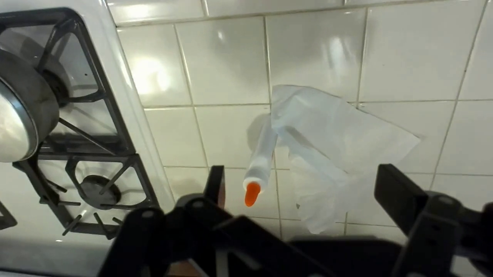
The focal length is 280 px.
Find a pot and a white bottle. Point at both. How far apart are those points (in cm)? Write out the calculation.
Pot: pixel (29, 112), depth ≈ 37.3 cm
White bottle: pixel (257, 174), depth ≈ 30.2 cm
Gap in the image plane ≈ 30.7 cm
Depth gap = 37.3 - 30.2 = 7.1 cm
Distance = √(gap in the image plane² + depth gap²) = √(30.7² + 7.1²) = 31.5 cm
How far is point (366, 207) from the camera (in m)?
0.448
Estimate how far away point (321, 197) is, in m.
0.445
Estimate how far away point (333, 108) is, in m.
0.361
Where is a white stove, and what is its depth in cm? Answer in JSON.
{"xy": [55, 243], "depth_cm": 72.4}
